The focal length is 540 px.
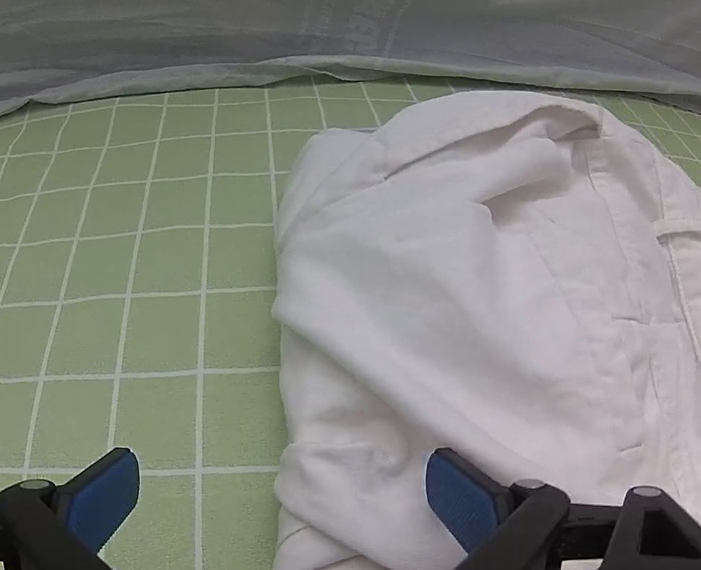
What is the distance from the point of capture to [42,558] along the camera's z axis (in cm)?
6.2

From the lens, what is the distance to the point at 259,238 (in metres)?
0.286

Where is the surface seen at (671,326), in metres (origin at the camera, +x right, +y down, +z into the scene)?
(0.146, 0.015, 0.212)

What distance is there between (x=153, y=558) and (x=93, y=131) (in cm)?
30.0

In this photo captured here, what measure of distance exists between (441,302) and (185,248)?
15.0 centimetres

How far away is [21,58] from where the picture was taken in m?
0.349

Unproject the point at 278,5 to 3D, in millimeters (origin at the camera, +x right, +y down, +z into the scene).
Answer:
(-50, -222, 383)

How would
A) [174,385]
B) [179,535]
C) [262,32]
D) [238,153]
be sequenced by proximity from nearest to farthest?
[179,535] → [174,385] → [238,153] → [262,32]

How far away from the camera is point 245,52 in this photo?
0.406 m

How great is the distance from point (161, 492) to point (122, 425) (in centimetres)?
3.6

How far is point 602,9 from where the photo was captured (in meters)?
0.428

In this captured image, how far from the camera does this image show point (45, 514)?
75 mm

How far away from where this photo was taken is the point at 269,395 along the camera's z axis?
22.4 cm

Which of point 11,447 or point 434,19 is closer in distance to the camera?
point 11,447

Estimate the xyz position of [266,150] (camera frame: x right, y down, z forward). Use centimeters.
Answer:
(-5.3, -8.8, 34.1)

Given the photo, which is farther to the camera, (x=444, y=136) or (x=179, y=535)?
(x=444, y=136)

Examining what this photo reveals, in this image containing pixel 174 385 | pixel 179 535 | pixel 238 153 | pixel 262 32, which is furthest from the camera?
pixel 262 32

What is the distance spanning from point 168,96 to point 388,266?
274 millimetres

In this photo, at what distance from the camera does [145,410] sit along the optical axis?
213mm

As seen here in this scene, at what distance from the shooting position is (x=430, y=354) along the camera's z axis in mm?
184

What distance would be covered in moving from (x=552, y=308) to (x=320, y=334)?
8.9cm

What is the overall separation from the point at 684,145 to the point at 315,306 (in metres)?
0.429

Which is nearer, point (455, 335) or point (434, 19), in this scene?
point (455, 335)
